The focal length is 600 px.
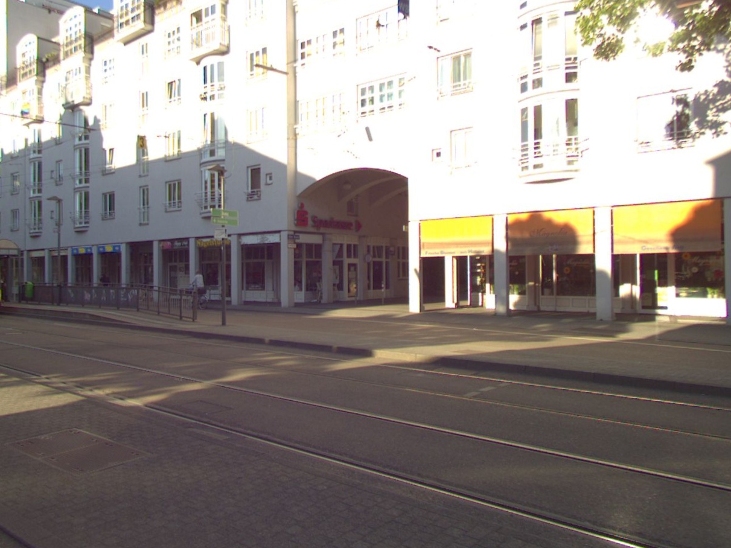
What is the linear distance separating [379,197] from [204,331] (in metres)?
18.0

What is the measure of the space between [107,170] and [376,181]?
59.7 feet

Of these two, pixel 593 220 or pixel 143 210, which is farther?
pixel 143 210

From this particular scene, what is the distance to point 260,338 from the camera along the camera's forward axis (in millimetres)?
13517

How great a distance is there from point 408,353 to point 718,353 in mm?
6140

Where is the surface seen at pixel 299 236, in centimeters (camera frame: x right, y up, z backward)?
(-310, 171, -2791)

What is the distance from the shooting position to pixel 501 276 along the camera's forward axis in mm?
21259

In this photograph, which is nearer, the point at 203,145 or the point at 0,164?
the point at 203,145

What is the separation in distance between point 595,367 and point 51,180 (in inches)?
1607

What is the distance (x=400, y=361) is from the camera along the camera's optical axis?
35.6ft

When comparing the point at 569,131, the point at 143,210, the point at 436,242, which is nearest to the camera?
the point at 569,131

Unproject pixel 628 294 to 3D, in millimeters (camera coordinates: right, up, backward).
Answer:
(8900, -684, -21723)

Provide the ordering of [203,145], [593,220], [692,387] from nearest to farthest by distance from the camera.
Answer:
[692,387], [593,220], [203,145]

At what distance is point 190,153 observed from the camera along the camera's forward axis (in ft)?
102

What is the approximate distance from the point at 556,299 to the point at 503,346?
11353 mm

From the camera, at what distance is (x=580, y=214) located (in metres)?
19.8

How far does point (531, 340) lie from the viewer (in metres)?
14.6

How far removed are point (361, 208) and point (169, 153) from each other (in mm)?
11138

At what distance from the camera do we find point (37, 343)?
13541 millimetres

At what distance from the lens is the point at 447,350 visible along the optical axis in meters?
11.5

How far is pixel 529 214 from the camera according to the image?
68.0ft

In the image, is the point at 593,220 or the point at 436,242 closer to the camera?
the point at 593,220

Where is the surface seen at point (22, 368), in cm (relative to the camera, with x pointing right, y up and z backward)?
(-596, -160, -993)
